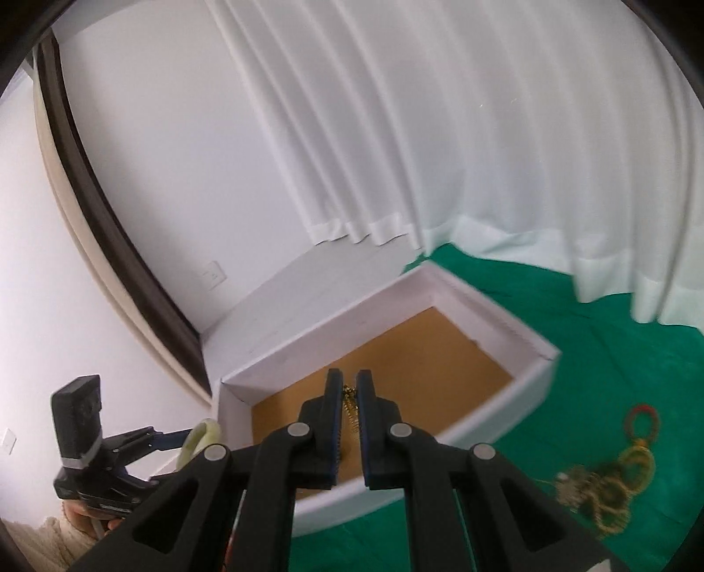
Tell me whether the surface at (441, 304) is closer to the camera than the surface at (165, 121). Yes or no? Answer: Yes.
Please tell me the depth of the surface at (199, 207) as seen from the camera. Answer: 81.9 centimeters.
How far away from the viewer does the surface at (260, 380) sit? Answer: 48.1 centimeters.
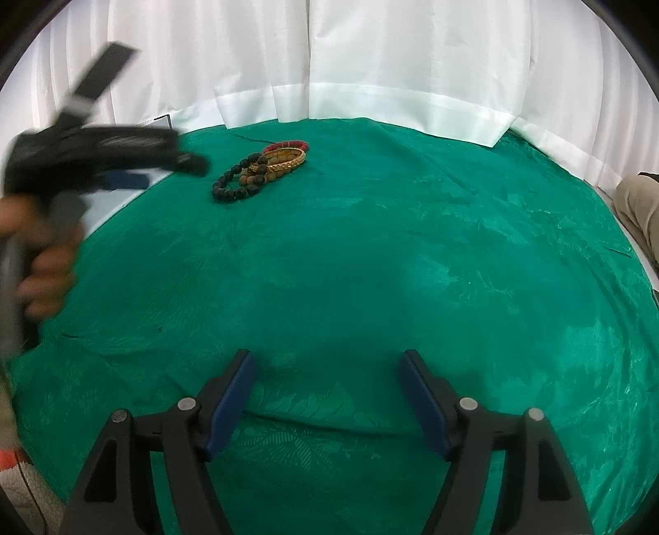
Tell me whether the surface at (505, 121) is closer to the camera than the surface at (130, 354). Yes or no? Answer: No.
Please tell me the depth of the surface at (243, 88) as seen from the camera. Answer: 41.8 centimeters.
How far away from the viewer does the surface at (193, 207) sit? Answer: 22.6 centimeters.
